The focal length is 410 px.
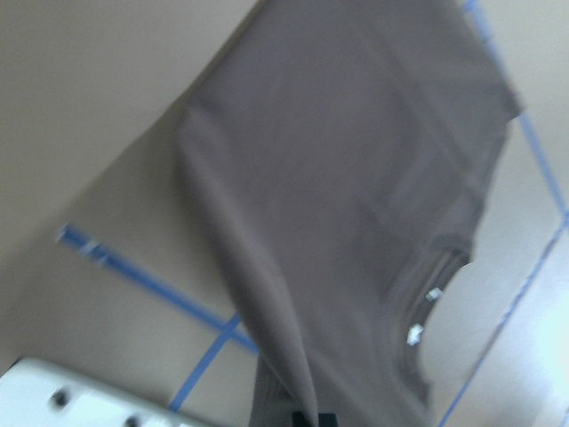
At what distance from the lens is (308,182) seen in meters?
0.367

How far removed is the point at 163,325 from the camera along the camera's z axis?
1.091 feet

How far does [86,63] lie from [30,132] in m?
0.059

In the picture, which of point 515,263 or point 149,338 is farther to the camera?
point 515,263

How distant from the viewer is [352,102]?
1.240 ft

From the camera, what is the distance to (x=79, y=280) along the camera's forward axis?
0.291 metres

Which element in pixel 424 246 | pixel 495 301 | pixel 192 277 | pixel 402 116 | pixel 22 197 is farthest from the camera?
pixel 495 301

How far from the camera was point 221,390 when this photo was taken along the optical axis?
37.7cm

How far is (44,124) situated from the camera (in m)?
0.270

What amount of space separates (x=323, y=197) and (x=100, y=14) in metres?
0.224

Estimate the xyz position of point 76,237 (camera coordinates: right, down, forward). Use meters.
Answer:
(-0.144, 0.015, 0.286)

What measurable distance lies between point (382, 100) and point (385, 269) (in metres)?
0.175

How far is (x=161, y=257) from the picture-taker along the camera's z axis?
32.1 centimetres

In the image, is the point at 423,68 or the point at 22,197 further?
the point at 423,68

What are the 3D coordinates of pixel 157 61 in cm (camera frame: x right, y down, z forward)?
(-9.3, -11.3, 30.2)

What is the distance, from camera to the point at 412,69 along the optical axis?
410 mm

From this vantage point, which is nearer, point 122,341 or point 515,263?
point 122,341

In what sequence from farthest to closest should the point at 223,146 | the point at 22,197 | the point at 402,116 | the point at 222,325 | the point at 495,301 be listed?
the point at 495,301
the point at 402,116
the point at 222,325
the point at 223,146
the point at 22,197

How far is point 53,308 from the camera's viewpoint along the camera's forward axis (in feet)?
0.935

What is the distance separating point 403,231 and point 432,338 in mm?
163

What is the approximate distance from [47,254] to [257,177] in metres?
0.160

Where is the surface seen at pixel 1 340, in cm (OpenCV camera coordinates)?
(-18.7, 8.2, 27.1)

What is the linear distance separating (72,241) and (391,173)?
0.966ft
